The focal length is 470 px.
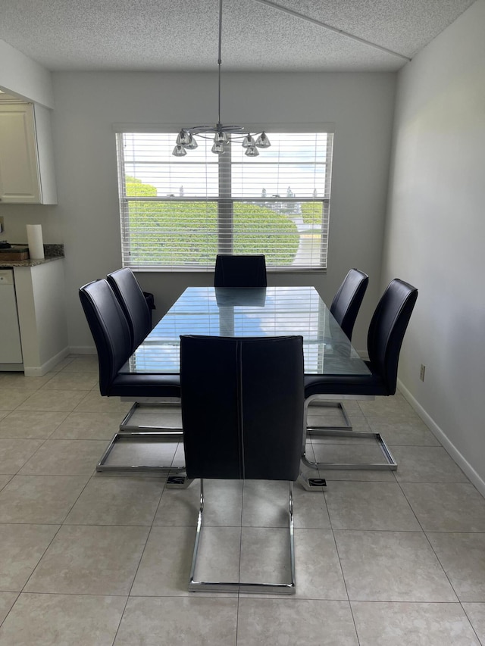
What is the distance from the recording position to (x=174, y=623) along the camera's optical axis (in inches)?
61.7

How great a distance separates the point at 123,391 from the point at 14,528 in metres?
0.76

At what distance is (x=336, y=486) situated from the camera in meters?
2.37

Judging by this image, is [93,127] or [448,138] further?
[93,127]

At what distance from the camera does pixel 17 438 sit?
9.29 feet

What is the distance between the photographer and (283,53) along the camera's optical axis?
3428 mm

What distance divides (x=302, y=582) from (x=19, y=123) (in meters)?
3.90

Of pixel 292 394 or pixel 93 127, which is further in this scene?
pixel 93 127

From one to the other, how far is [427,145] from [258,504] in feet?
8.46

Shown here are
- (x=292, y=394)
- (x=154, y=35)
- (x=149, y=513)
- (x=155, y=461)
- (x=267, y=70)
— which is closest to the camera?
(x=292, y=394)

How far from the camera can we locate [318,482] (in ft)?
7.75

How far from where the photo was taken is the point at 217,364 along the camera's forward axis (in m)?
1.59

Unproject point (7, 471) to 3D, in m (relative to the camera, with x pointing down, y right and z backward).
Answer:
(0.79, -1.25, -2.48)

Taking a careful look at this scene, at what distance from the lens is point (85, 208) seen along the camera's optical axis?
421 cm

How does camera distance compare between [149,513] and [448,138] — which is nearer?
[149,513]

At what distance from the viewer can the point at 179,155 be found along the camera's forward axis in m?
2.79

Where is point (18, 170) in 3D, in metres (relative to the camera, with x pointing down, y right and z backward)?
(-1.28, -1.88, -3.90)

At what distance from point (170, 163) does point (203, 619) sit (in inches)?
140

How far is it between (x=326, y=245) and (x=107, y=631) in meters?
3.46

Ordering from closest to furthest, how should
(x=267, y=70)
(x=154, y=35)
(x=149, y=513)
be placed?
1. (x=149, y=513)
2. (x=154, y=35)
3. (x=267, y=70)

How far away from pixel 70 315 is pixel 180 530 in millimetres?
2943

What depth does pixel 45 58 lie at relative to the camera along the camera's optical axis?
3619 mm

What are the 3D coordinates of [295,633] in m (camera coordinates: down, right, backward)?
(1.03, 0.17, -1.54)
